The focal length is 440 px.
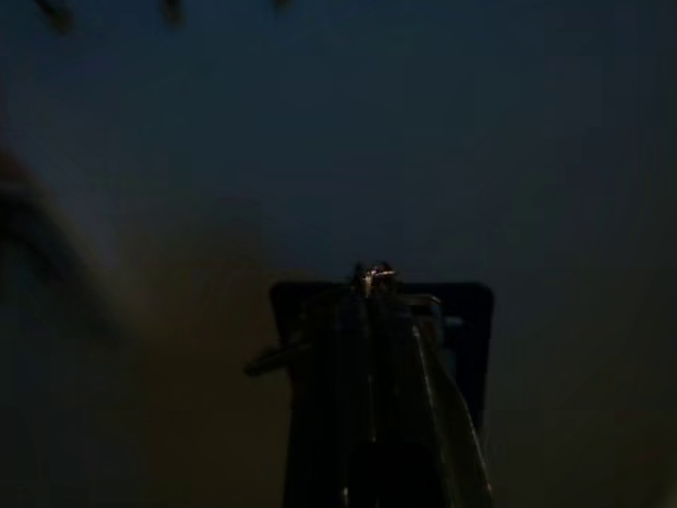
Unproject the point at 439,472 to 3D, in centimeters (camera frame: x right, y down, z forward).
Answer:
(1.5, 3.2, 6.6)

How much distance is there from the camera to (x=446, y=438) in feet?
0.23

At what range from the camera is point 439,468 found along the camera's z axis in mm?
66

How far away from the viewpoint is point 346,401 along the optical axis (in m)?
0.08

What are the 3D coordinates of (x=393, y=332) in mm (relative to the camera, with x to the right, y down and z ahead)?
(11, 16, 89)

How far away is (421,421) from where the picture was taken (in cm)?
7.0

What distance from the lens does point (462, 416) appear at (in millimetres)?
77

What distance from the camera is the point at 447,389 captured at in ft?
0.26

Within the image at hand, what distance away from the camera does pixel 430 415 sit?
71 mm

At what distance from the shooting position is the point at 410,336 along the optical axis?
8.7 centimetres

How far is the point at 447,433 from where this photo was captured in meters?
0.07
